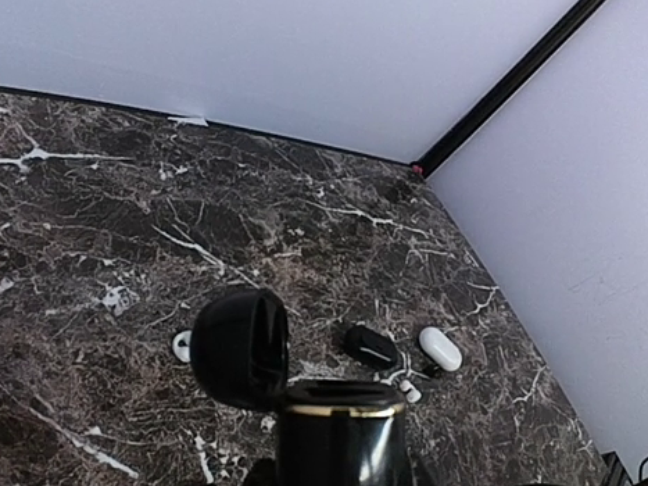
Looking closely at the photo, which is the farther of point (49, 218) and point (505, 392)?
point (505, 392)

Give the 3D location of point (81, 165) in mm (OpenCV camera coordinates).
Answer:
(-232, -72, 410)

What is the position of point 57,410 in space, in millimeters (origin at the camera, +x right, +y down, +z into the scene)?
(-176, 112, 269)

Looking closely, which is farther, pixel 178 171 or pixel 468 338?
pixel 468 338

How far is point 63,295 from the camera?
1.062 feet

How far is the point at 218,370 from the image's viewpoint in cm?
7.7

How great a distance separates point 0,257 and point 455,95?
81.0 centimetres

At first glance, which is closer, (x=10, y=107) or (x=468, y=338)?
(x=10, y=107)

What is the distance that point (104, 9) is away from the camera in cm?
41.1

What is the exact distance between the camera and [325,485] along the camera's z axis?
67 mm

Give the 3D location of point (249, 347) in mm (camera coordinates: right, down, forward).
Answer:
(-13, 18, 79)

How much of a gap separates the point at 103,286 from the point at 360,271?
329 millimetres

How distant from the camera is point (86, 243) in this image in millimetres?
366

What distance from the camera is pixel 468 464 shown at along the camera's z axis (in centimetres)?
48.5

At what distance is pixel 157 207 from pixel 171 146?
4.07 inches

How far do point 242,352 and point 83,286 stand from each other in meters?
0.316

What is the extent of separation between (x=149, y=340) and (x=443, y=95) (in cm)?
70.9

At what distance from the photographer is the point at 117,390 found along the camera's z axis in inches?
12.13

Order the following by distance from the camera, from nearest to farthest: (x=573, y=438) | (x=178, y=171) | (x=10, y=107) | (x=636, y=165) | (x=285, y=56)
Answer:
1. (x=10, y=107)
2. (x=178, y=171)
3. (x=285, y=56)
4. (x=573, y=438)
5. (x=636, y=165)

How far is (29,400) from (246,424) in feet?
0.553

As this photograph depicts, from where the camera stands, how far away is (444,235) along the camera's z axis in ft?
2.758

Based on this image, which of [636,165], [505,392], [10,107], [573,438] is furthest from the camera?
[636,165]

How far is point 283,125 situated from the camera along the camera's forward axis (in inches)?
27.95
